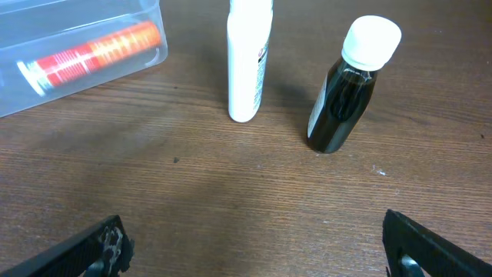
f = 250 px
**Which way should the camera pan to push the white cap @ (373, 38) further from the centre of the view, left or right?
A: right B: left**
B

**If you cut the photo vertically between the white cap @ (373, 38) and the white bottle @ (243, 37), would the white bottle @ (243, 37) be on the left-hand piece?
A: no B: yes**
B

